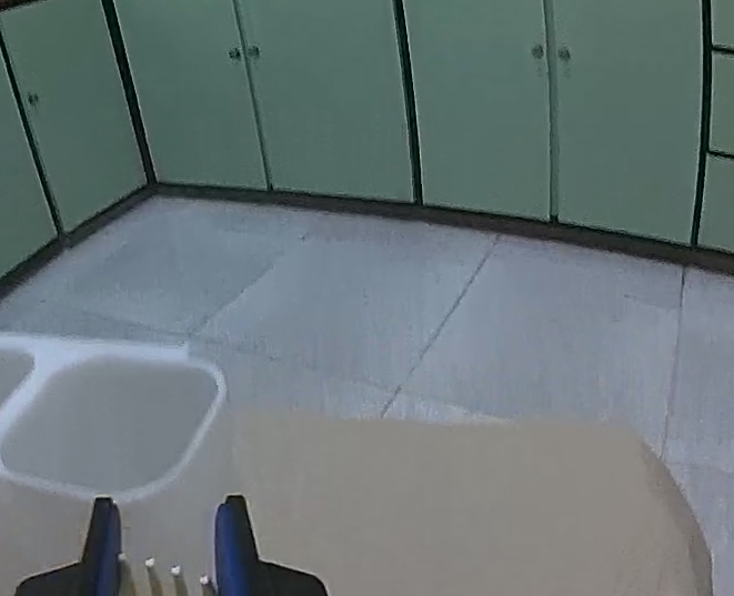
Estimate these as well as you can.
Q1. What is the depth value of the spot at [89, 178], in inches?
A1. 75.2

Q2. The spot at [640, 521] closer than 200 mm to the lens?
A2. Nope.

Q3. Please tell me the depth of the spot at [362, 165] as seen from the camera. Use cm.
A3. 182.9

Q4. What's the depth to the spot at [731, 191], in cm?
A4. 140.2

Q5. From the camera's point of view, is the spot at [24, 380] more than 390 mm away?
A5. Nope.

